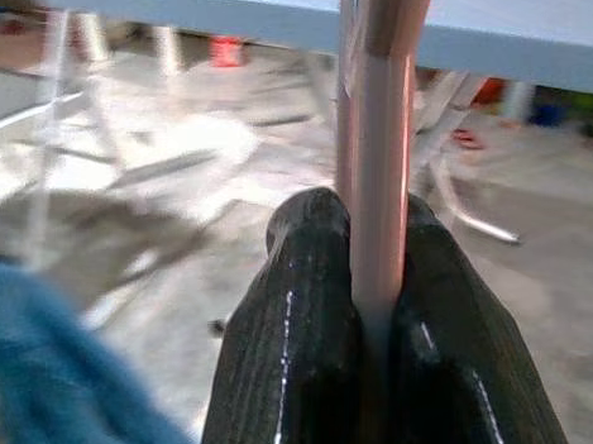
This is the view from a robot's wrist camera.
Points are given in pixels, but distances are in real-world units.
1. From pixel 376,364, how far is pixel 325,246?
About 16 mm
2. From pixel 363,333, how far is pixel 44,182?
About 1159 mm
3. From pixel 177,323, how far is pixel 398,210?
About 1107 mm
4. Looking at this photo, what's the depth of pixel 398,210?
About 62 mm
